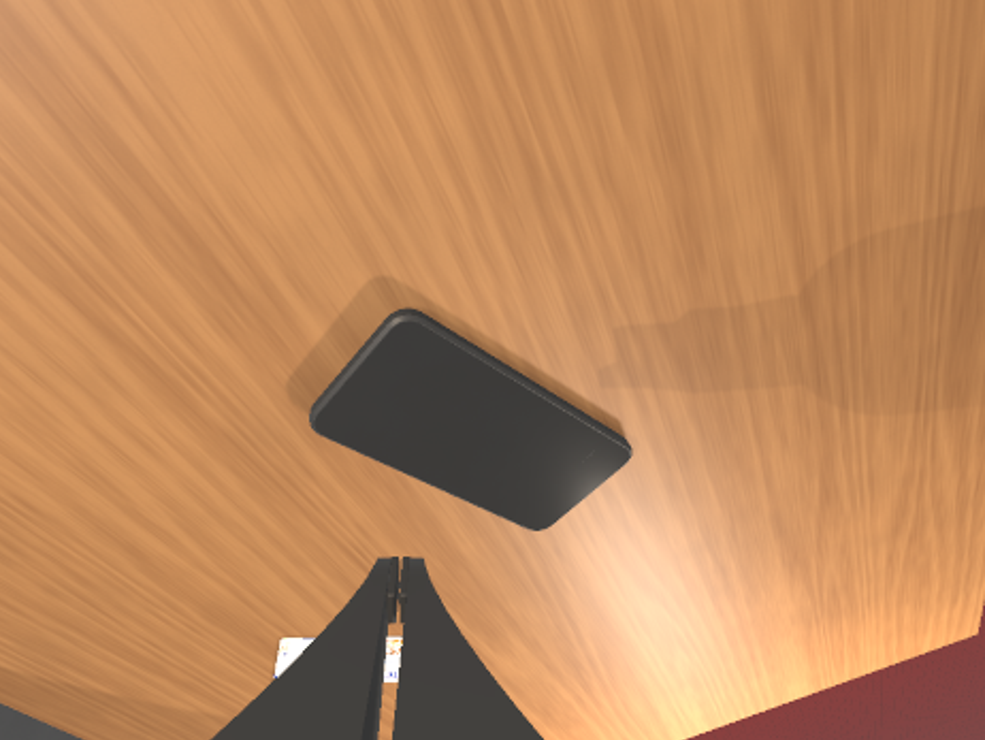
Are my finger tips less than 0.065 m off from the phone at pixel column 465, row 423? No
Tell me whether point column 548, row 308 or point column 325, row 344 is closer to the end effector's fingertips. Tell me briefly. It would be point column 325, row 344.
